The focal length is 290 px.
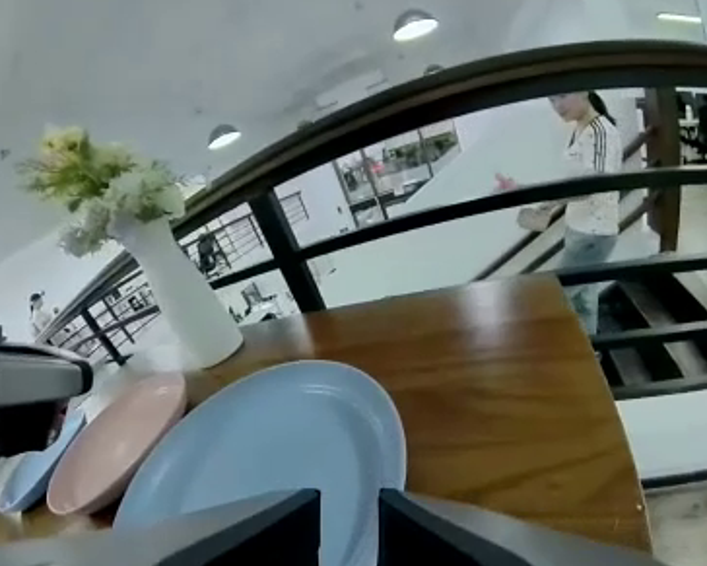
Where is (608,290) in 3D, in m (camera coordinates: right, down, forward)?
(1.602, -0.029, 1.538)

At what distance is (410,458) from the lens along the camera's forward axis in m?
0.168

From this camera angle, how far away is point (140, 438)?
0.282 meters

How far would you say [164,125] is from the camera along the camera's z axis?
12.925ft

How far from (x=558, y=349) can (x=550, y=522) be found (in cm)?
14.2

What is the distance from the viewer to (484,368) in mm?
219

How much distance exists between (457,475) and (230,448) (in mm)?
179

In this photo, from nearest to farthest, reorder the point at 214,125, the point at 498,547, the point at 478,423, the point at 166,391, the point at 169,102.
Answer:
the point at 498,547 → the point at 478,423 → the point at 166,391 → the point at 169,102 → the point at 214,125

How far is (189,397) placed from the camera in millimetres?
347

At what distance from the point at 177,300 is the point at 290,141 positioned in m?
0.372

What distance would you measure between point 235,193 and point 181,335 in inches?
14.77

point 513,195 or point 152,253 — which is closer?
point 152,253

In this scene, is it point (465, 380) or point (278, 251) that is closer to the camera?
point (465, 380)

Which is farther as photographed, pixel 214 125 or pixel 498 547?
pixel 214 125

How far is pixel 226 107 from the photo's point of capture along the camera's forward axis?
4.639 metres

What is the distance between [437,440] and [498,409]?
1.90 inches

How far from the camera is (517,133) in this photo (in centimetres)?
163.5

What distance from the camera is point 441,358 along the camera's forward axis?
25.0cm

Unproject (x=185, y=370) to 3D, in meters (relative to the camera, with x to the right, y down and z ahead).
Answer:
(-0.285, 0.138, 0.437)

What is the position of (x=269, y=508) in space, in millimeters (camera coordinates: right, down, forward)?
(-27, 69, 72)

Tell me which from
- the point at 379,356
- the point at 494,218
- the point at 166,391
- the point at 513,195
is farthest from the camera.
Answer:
the point at 494,218

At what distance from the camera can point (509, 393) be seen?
187 millimetres

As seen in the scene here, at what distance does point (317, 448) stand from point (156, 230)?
1.247ft
